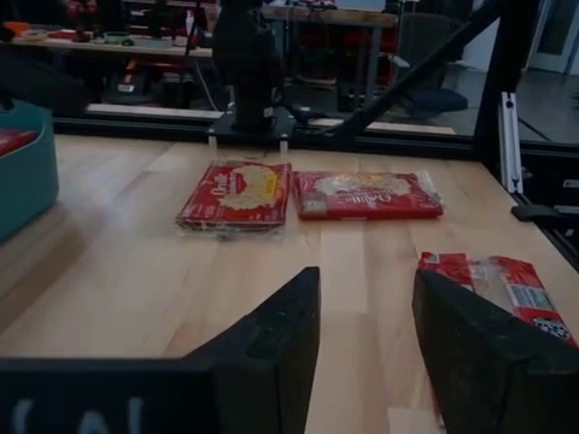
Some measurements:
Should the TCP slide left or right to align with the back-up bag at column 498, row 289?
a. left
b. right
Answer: b
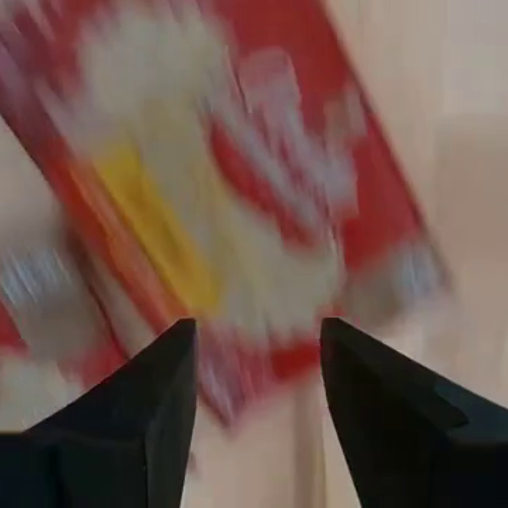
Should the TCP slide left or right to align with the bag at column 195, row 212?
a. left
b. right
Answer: a
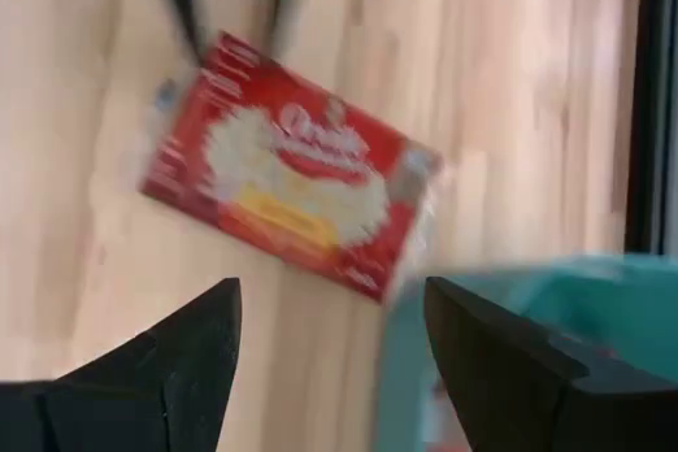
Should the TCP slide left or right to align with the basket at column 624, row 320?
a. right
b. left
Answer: a
